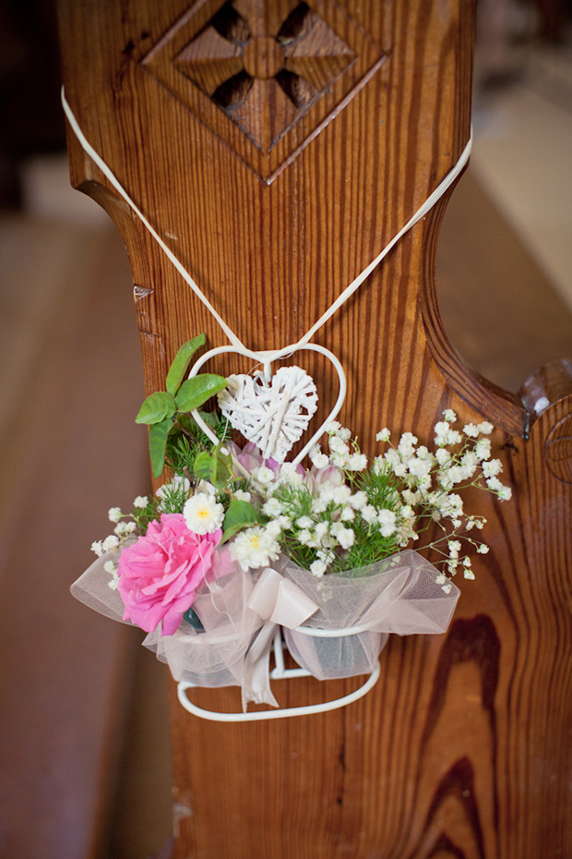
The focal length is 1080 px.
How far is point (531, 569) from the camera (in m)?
0.683
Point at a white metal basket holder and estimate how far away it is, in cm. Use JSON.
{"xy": [284, 675], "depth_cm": 67.6}
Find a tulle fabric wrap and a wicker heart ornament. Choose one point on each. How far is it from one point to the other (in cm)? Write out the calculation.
Tulle fabric wrap: at (337, 611), depth ~ 60.6 cm
Wicker heart ornament: at (270, 408), depth ~ 60.3 cm
Offset in the image plane ~ 11.9 cm
Depth offset = 60.6 - 60.3 = 0.3 cm
Distance = sqrt(offset in the image plane**2 + depth offset**2) = sqrt(11.9**2 + 0.3**2) = 11.9 cm
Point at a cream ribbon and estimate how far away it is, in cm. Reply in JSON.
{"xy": [273, 613], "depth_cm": 60.0}
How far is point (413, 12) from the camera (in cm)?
54.8
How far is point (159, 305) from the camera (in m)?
0.616
